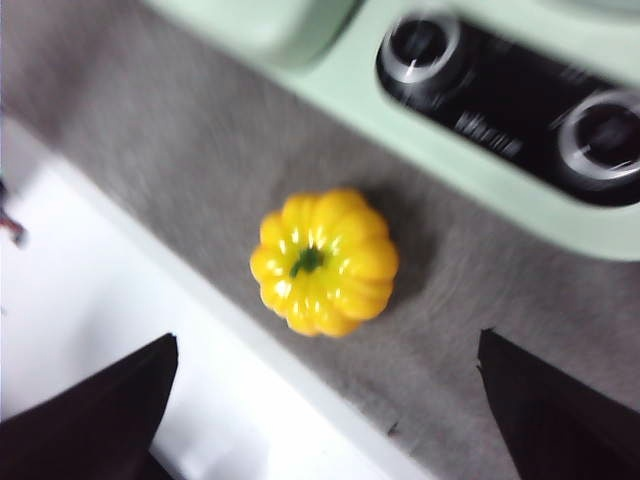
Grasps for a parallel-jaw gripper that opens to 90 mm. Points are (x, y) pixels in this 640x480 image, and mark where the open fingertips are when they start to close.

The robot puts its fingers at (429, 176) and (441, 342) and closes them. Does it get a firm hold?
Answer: No

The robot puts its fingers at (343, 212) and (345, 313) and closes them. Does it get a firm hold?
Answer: No

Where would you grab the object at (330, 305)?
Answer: [[329, 339], [335, 187]]

